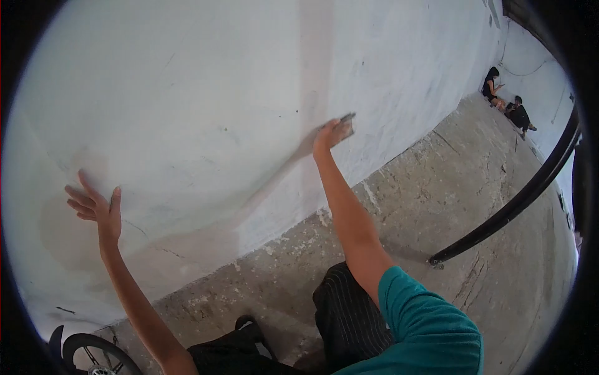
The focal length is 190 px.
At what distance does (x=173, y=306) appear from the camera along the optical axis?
2.075 feet

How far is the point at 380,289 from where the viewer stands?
0.236m

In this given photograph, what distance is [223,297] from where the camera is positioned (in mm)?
686

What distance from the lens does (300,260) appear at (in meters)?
0.791

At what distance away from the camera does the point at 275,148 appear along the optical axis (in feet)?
1.453

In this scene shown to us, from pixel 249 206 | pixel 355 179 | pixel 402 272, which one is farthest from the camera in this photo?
pixel 355 179

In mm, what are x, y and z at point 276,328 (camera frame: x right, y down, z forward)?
(-74, 563, 621)

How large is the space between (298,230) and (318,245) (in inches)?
4.64

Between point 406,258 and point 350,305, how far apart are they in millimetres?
649

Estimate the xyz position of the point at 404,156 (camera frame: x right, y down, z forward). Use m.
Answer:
(0.701, -0.204, 1.073)

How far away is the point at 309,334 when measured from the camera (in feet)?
1.951

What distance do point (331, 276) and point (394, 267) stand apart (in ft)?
0.407

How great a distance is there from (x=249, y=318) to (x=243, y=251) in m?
0.293

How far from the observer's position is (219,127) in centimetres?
32.1

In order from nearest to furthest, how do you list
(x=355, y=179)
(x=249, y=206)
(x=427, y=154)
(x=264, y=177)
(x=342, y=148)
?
(x=264, y=177), (x=249, y=206), (x=342, y=148), (x=355, y=179), (x=427, y=154)

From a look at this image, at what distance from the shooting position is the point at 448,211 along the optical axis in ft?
2.868

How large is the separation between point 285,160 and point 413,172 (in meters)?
0.937

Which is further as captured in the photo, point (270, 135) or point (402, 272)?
point (270, 135)

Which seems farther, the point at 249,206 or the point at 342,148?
the point at 342,148

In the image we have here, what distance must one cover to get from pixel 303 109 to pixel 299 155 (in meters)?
0.140

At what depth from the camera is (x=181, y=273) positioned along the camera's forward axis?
0.586 m

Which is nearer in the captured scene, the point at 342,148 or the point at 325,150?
the point at 325,150

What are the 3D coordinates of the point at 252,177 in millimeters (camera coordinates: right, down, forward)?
(-105, -28, 471)
